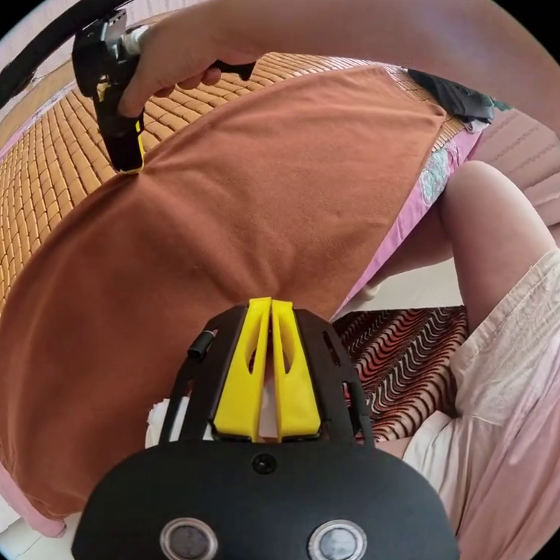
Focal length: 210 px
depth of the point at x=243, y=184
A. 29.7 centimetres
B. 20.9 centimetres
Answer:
B
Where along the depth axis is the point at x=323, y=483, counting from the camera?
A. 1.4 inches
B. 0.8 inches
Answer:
A
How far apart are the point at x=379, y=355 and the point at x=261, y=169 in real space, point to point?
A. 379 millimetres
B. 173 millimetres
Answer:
A
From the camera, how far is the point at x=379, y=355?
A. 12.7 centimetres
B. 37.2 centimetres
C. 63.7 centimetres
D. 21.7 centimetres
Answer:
B
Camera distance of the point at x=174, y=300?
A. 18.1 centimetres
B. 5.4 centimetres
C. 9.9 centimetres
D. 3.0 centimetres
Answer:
A
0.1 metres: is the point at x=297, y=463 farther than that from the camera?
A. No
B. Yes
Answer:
A
